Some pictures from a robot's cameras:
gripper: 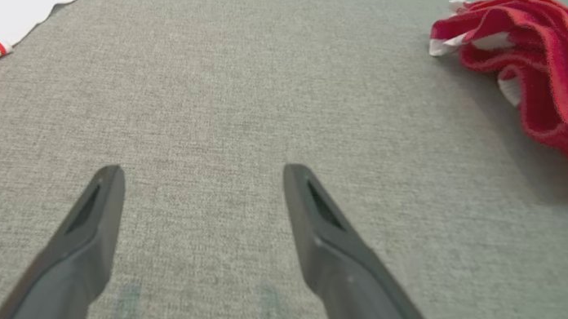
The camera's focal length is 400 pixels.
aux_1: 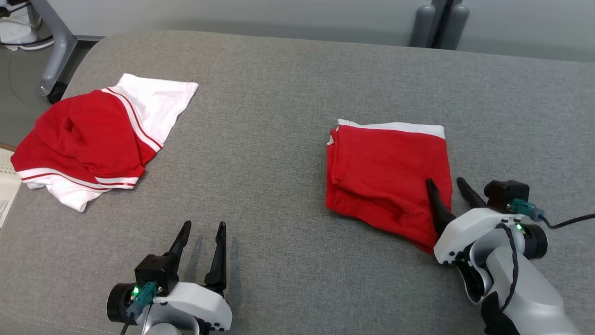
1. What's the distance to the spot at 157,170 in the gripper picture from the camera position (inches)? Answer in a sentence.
From where the picture was taken, the spot at 157,170 in the gripper picture is about 6.5 inches away.
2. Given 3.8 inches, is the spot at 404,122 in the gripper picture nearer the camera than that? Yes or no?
no
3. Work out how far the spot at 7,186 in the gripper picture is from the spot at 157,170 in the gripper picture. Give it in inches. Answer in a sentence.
Taking depth into account, the spot at 7,186 in the gripper picture and the spot at 157,170 in the gripper picture are 2.3 inches apart.
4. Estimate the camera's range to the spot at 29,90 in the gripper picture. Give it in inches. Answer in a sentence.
The estimated depth of the spot at 29,90 in the gripper picture from the camera is 7.1 inches.
